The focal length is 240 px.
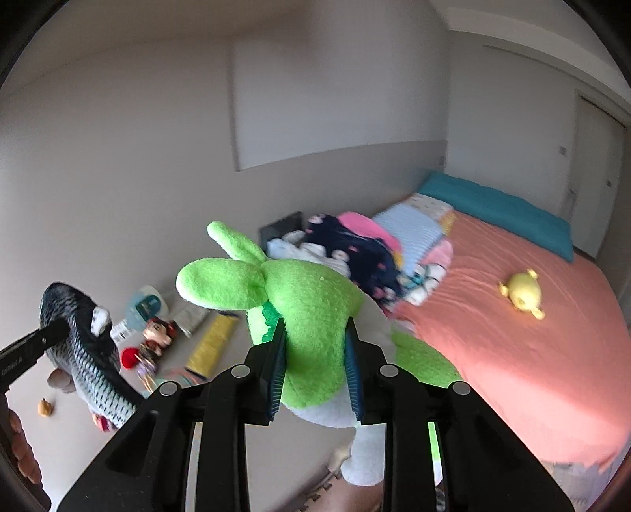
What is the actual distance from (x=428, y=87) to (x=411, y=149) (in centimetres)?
62.0

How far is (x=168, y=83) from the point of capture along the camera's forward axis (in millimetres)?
317

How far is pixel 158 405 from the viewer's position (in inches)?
2.16

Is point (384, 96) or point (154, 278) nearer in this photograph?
point (154, 278)

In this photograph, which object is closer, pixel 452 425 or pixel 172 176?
pixel 452 425

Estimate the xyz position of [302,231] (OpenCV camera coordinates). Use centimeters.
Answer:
(-3.9, -11.1, 78.5)

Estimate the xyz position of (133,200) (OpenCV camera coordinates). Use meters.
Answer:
(-0.369, -0.133, 0.379)

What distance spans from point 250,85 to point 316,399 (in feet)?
2.109

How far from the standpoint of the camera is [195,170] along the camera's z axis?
465 mm

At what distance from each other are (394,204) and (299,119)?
0.928 meters

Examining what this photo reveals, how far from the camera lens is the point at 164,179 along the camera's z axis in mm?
417

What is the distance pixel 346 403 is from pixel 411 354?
0.047 meters

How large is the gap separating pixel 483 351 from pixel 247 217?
2.867ft

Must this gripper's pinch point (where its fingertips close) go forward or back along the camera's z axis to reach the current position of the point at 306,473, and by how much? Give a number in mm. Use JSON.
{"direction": "forward", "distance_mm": 96}

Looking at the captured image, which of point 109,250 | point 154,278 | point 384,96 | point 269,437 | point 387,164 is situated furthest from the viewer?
point 387,164

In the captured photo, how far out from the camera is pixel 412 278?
33.14 inches

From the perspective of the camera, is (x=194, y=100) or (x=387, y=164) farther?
(x=387, y=164)

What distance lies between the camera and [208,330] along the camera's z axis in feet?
1.343

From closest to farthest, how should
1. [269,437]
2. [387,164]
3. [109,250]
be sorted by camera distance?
[269,437]
[109,250]
[387,164]

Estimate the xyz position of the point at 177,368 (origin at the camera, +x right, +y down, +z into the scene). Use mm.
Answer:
(-242, 182, 350)

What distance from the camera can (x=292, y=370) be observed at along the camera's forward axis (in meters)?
0.104

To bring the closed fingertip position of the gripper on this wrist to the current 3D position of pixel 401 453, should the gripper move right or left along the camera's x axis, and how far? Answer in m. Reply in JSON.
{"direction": "right", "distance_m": 0.020}

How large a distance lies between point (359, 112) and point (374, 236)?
53.5cm

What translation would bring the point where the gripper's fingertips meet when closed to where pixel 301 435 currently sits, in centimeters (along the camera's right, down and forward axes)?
(-1.8, 19.7, 14.3)

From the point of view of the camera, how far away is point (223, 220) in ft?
1.894

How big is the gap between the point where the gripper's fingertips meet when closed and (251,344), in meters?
0.314

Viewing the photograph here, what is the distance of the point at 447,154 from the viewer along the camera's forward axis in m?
2.153
